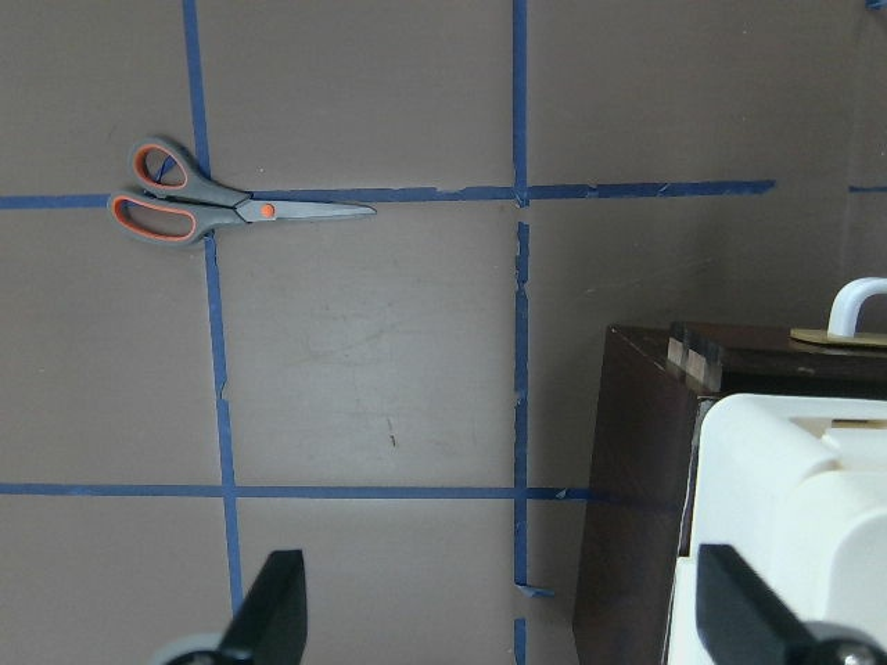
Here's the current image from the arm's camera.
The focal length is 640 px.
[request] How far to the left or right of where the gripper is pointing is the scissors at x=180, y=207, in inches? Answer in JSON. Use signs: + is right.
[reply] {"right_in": -8.4}
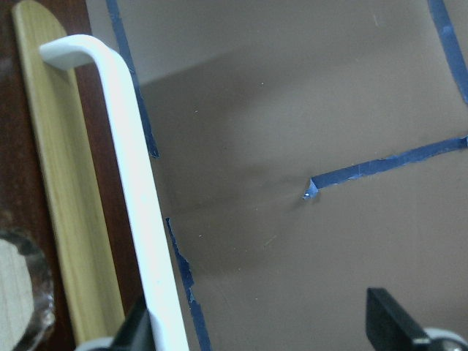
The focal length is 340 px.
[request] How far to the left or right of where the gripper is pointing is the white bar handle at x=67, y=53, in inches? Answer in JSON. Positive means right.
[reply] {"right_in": -3.4}
